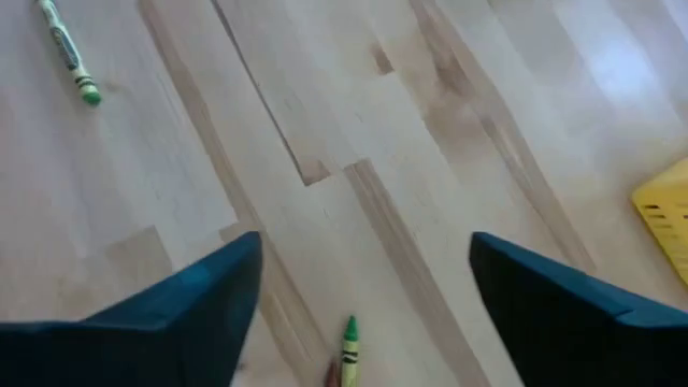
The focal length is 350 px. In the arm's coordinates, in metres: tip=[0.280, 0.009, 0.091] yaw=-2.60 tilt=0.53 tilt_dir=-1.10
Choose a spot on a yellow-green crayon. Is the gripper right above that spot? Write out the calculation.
Yellow-green crayon: pixel (70, 55)
Spot straight below the gripper: (352, 252)
Gap right in the image ~ -0.167 m
Gap up in the image ~ 0.113 m
Image right, in the arm's axes = (cos(yaw), sin(yaw)) = (cos(-2.60), sin(-2.60)) = (-0.857, -0.516)
Image up, in the arm's axes = (-sin(yaw), cos(yaw)) = (0.516, -0.857)
Move = gap right * image right + gap up * image up = -0.167 * (-0.857, -0.516) + 0.113 * (0.516, -0.857) = (0.201, -0.011) m
Goal = tip + move = (0.280, 0.009) + (0.201, -0.011) = (0.481, -0.002) m
Length of the move = sqrt(0.201**2 + (-0.011)**2) = 0.201 m
Lined up (within 0.02 m)? 0.201 >= 0.02, so no
